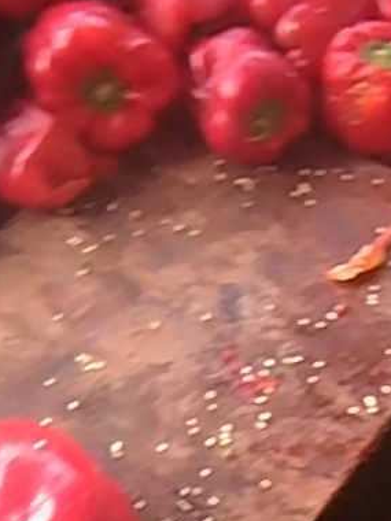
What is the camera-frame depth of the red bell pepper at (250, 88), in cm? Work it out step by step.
Edge pixels: (249, 27), (249, 166)
Actual size across the line of sight ≈ 9.9 cm
Size in the image = 166 - 27 = 139 px
Focal length ≈ 830 px
Distance from the camera = focal length · actual size / size in the image = 830 · 9.9 / 139 = 59.1 cm
